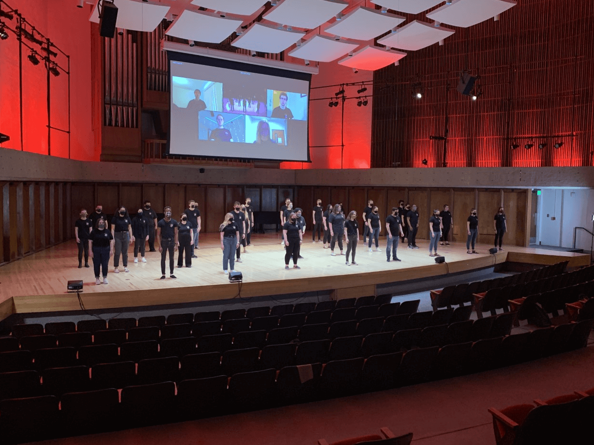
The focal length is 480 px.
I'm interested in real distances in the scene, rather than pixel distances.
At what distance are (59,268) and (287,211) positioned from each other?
618 cm

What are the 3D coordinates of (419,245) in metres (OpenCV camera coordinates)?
(4.30, 0.81, 16.80)

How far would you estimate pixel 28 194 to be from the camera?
12964 mm

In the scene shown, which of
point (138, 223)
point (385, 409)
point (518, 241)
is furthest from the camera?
point (518, 241)

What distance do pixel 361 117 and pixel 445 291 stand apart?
13.1 meters

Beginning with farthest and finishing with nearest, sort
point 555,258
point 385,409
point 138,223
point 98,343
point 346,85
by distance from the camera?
point 346,85 → point 555,258 → point 138,223 → point 98,343 → point 385,409

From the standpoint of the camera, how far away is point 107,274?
9852 mm

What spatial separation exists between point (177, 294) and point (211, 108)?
7.94 metres

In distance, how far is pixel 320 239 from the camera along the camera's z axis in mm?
18121

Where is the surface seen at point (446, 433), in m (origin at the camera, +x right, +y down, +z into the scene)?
(1.32, 1.86, 4.20)

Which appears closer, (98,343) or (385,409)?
(385,409)

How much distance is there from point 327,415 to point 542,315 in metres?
4.86

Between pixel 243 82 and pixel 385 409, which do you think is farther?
pixel 243 82

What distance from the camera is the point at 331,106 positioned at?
20.8 meters

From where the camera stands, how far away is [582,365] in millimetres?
5888

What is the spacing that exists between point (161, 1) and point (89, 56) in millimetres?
5659

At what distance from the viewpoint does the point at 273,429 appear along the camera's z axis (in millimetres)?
4232

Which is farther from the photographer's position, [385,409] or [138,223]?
[138,223]

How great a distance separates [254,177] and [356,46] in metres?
7.79

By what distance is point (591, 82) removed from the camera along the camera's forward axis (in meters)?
16.1

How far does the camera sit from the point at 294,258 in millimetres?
11489

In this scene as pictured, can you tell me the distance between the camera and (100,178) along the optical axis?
1666 cm

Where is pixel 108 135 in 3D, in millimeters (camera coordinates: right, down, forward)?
(-6817, -3151, 17119)
